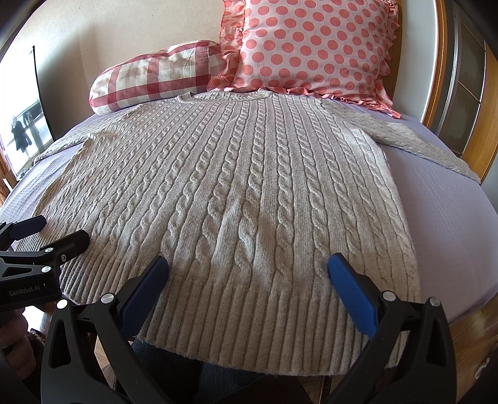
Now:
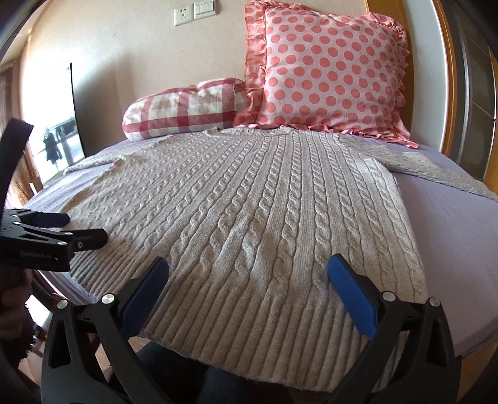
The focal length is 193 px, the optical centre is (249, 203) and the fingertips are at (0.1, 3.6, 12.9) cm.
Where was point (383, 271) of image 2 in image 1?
[379, 255]
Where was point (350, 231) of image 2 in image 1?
[345, 212]
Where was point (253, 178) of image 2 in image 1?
[237, 150]
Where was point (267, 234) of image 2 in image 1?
[263, 219]
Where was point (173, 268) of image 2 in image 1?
[169, 268]
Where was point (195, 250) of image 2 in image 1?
[188, 244]
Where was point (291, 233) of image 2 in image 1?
[287, 216]
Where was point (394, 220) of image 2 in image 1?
[386, 199]
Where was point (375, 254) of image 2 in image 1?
[370, 237]
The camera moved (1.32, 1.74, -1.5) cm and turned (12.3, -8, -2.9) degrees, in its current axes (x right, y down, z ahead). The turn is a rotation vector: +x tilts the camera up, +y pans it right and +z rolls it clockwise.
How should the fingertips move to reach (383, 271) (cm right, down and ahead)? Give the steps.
Same point in image 1: (379, 255)
Lens distortion: large, but it mostly cancels out here
Without the rotation = (379, 255) rotated by (-12.3, 8, 2.9) degrees = (434, 322)
Parallax in x = 434 − 383 = 51 px
Pixels from centre = 434 − 249 = 185 px
Depth = (focal length × move right − pixels from centre × move ahead) ÷ parallax = (193 × 1.32 − 185 × (-1.5)) ÷ 51 = (254.76 − (-277.5)) ÷ 51 = 532.26 ÷ 51 = 10.4 cm
Right of the camera ≈ 9.4 cm
Down from the camera ≈ 4.8 cm
Offset = (right, down, depth) − fingertips = (9.4, 4.8, 10.4) − (0.1, 3.6, 12.9) = (9.3, 1.2, -2.5) cm
Is that point where the fingertips would close? no
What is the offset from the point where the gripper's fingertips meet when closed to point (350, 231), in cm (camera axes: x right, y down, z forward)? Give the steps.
Same point in image 1: (345, 212)
Lens distortion: large, but it mostly cancels out here
Without the rotation = (345, 212) rotated by (-12.3, 8, 2.9) degrees = (384, 264)
Parallax in x = 384 − 350 = 34 px
Pixels from centre = 384 − 249 = 135 px
Depth = (focal length × move right − pixels from centre × move ahead) ÷ parallax = (193 × 1.32 − 135 × (-1.5)) ÷ 34 = (254.76 − (-202.5)) ÷ 34 = 457.26 ÷ 34 = 13.4 cm
Right of the camera ≈ 7.8 cm
Down from the camera ≈ 2.2 cm
Offset = (right, down, depth) − fingertips = (7.8, 2.2, 13.4) − (0.1, 3.6, 12.9) = (7.7, -1.4, 0.5) cm
Is that point where the fingertips would close? no
